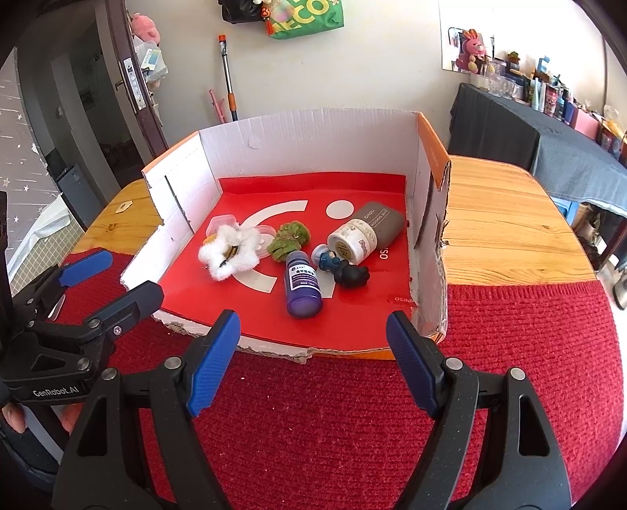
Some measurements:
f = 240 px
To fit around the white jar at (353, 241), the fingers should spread 3.9 cm.
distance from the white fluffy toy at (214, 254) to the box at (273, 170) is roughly 14.1 cm
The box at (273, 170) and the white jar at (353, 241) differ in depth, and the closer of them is the white jar.
